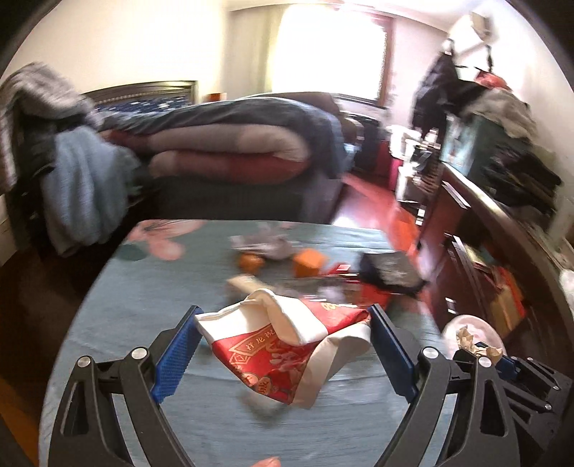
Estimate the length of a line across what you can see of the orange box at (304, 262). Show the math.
Physical size ~ 4.8 cm
Edge pixels: (293, 264), (326, 261)
Size in the image = sqrt((326 - 293)**2 + (264 - 261)**2) = 33 px
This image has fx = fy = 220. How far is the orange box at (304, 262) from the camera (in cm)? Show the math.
Distance = focal length * physical size / size in the image = 220 * 4.8 / 33 = 32.0 cm
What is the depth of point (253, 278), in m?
0.32
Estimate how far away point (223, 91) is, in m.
2.76
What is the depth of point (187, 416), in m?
0.15
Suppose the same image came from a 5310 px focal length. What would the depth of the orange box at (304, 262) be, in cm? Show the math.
Distance = focal length * physical size / size in the image = 5310 * 4.8 / 33 = 772.4 cm
